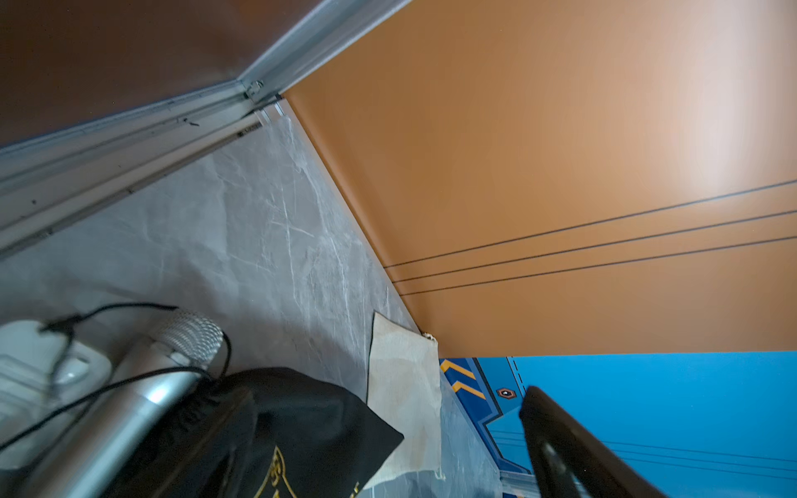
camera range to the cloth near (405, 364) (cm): 49.9
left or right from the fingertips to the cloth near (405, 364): right
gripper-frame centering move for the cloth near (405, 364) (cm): right by 2.8, down by 31.6
